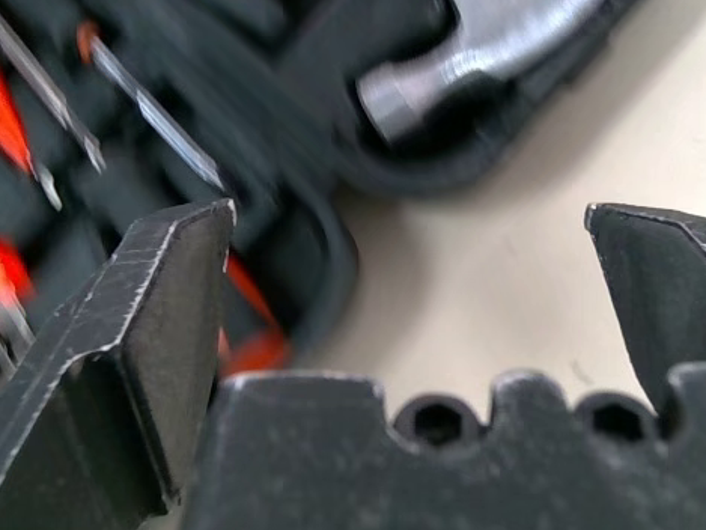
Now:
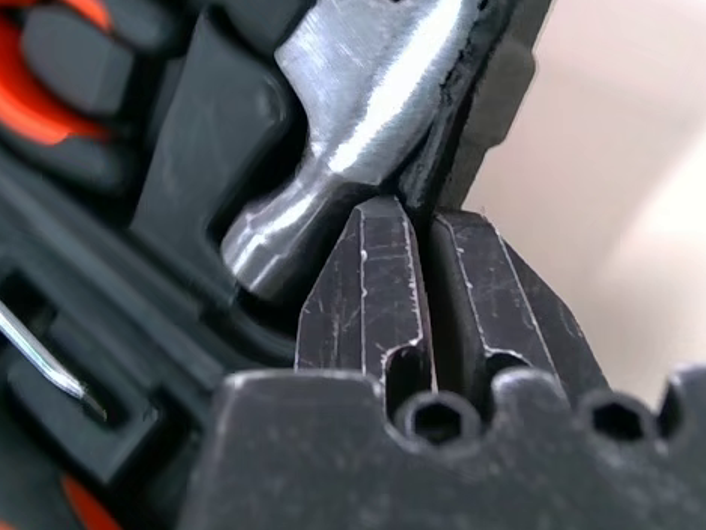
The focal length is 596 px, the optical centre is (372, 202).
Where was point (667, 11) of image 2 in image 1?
out of view
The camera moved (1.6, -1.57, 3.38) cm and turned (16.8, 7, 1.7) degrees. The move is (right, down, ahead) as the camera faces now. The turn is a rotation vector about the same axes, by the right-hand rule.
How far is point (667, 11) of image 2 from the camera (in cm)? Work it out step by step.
Same point in image 1: out of view, so can't triangulate
Depth ≈ 18.9 cm
